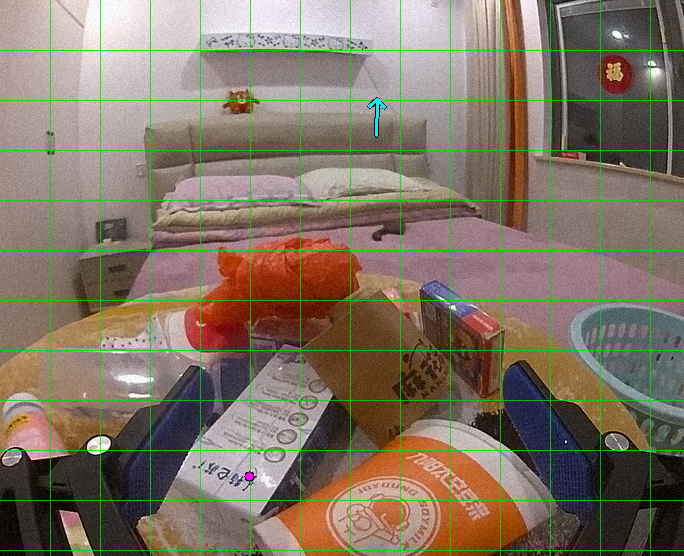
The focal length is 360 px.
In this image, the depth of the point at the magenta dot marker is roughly 6.0 in.
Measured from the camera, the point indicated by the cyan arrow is 95.5 in away.
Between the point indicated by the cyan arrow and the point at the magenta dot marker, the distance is 106.0 in.
